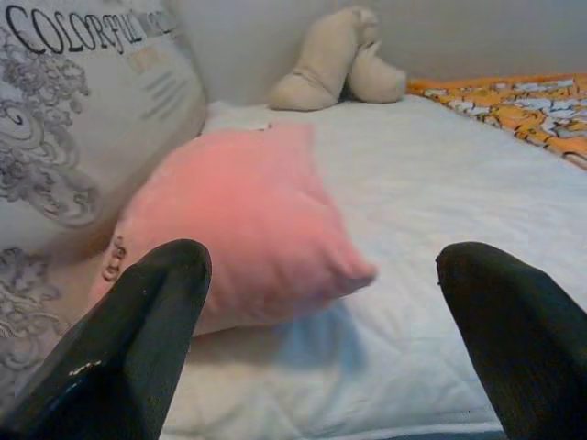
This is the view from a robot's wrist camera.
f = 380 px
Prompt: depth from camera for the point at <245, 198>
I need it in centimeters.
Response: 35.6

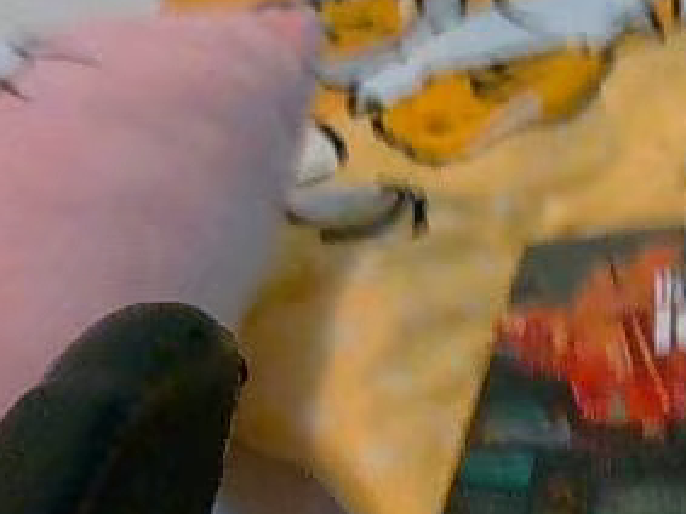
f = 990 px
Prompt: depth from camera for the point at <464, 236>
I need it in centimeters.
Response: 37.6

